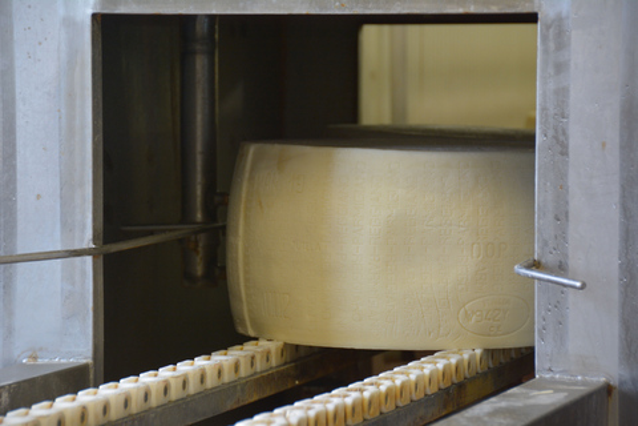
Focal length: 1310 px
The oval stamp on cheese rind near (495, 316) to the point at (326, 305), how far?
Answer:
around 0.20 metres
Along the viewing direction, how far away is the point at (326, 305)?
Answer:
around 1.53 metres
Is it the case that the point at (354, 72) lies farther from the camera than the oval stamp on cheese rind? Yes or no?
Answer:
yes
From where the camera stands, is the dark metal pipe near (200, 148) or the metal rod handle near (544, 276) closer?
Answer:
the metal rod handle
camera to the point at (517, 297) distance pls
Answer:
around 1.52 metres
